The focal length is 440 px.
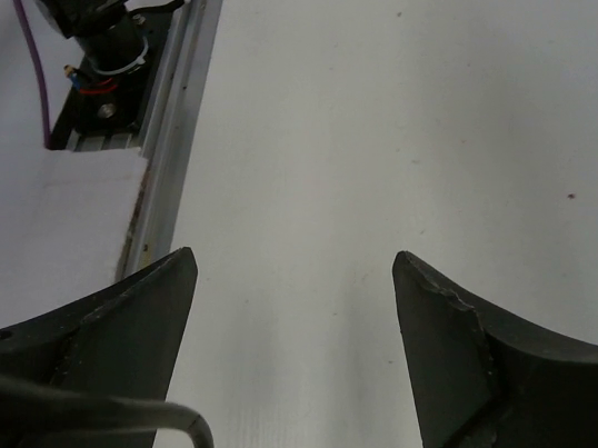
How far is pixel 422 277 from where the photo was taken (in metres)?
0.119

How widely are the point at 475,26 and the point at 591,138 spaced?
0.167 m

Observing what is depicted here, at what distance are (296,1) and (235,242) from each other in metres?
0.315

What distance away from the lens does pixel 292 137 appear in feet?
1.294

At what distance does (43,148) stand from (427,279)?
0.457 m

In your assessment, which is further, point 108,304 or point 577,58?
point 577,58

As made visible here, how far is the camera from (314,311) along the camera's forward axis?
0.309m

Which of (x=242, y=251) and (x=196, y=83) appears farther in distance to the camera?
(x=196, y=83)

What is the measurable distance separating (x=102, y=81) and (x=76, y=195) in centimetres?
13.5

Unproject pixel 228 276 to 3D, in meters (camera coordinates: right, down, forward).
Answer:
(-0.054, 0.040, 0.336)

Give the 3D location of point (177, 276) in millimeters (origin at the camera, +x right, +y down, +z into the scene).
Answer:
(-37, 16, 135)

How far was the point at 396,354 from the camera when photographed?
0.284m

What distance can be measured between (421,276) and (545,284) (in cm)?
21.4

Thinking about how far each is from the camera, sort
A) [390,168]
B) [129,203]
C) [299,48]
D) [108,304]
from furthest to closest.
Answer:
[299,48]
[129,203]
[390,168]
[108,304]

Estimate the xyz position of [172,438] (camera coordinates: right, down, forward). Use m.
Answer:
(-0.081, 0.138, 0.284)

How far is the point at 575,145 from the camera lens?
0.335 m

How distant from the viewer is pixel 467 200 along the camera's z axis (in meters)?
0.329

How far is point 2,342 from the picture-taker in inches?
2.79

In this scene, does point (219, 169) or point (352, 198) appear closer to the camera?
point (352, 198)

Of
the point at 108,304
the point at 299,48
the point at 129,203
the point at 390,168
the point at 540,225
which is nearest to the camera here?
the point at 108,304

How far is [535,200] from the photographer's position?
31.8 centimetres

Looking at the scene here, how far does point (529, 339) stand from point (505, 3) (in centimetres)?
46.6

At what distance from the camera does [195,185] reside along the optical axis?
387mm
